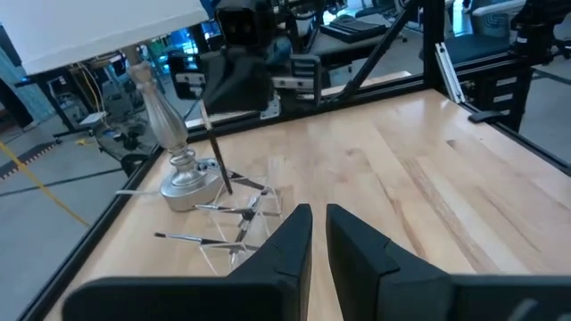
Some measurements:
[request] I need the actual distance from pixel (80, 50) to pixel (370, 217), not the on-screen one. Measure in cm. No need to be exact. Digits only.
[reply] 41
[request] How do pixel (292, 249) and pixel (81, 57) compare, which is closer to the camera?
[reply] pixel (292, 249)
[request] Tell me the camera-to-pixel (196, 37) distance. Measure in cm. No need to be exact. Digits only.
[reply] 113
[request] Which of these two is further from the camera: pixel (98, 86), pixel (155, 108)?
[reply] pixel (98, 86)
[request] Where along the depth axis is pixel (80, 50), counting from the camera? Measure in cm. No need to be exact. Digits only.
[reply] 32
